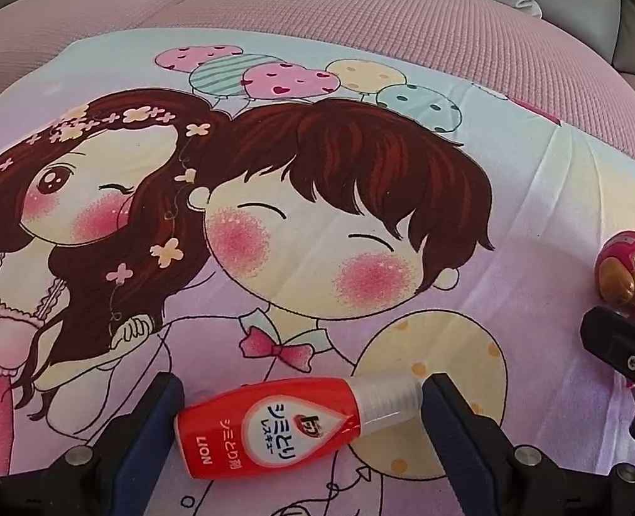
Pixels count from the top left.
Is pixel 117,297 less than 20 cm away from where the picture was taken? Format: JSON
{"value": true}
